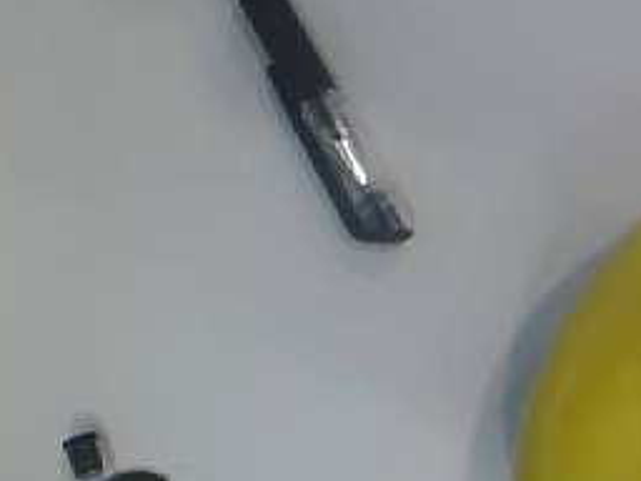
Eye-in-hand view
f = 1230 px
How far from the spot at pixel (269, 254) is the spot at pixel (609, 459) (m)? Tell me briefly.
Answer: Approximately 0.094 meters.
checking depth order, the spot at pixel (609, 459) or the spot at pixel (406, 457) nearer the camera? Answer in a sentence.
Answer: The spot at pixel (609, 459) is in front.
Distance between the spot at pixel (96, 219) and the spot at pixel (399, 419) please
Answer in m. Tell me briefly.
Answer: approx 0.086 meters
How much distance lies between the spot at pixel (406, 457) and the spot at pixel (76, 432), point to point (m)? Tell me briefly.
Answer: Around 0.077 meters, point to point.
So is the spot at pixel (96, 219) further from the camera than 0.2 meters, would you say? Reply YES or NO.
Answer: YES
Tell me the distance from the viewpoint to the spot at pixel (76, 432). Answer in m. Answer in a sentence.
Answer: It's about 0.287 meters away.
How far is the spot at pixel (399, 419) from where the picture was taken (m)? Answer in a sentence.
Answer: That's 0.267 meters.
